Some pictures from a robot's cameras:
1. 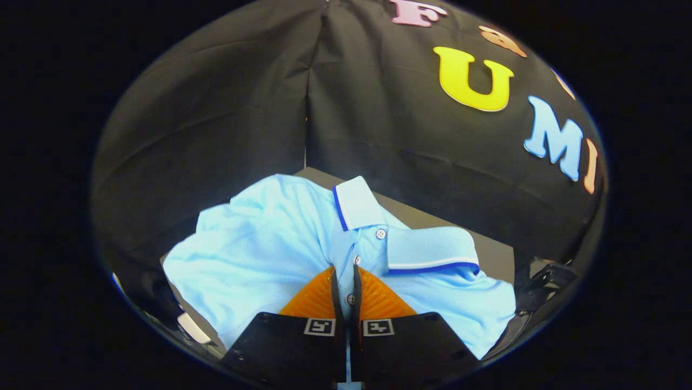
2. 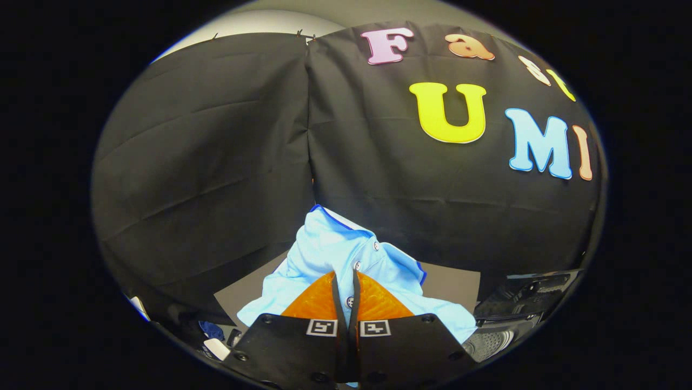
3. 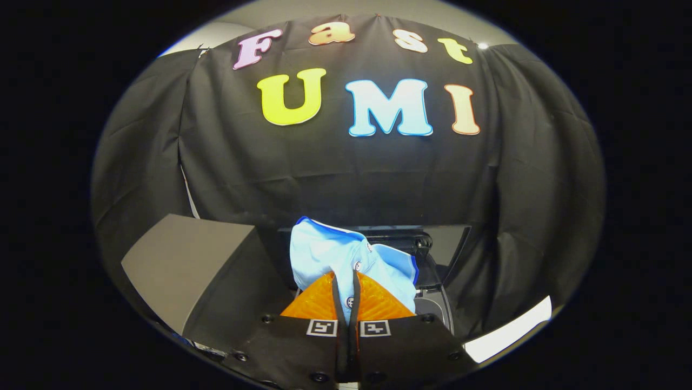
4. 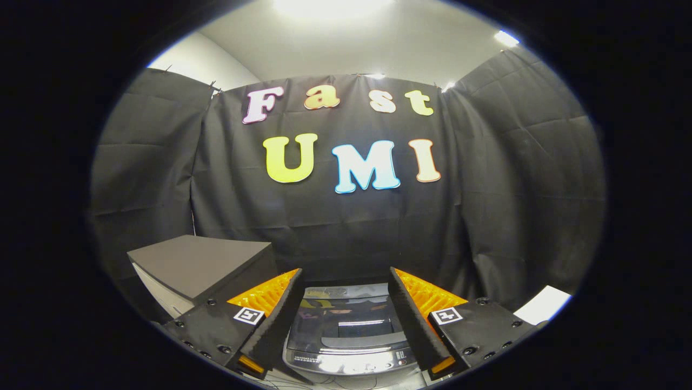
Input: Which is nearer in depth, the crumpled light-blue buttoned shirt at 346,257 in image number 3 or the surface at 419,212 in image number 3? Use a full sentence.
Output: In the depth comparison of the crumpled light-blue buttoned shirt at 346,257 in image number 3 and the surface at 419,212 in image number 3, the closer one is the crumpled light-blue buttoned shirt at 346,257 in image number 3.
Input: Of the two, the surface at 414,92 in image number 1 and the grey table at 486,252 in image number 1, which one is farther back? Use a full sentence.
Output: Of the two, the surface at 414,92 in image number 1 and the grey table at 486,252 in image number 1, the farther is the surface at 414,92 in image number 1.
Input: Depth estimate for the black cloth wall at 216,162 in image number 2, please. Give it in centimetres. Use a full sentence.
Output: Seen from the camera, the black cloth wall at 216,162 in image number 2 lies at a depth of 49.8 cm.
